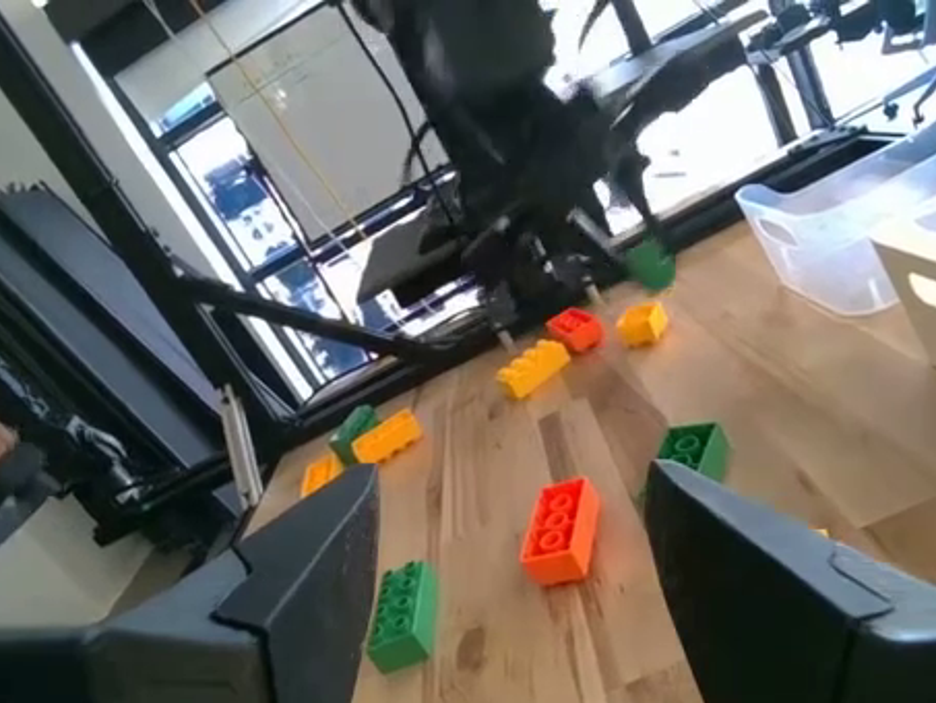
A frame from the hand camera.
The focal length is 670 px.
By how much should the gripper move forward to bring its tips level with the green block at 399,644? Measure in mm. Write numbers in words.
one hundred ninety-nine millimetres
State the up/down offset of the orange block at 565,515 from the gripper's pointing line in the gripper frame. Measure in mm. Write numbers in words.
down by one hundred fifty-seven millimetres
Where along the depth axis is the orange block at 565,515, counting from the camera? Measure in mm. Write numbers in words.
three hundred eighty-seven millimetres
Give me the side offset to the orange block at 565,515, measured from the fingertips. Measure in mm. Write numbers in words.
right by fifty-one millimetres
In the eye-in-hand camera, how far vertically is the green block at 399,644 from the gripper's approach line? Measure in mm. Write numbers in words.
down by two hundred fifteen millimetres
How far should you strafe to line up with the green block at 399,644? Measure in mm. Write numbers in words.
left by forty-three millimetres
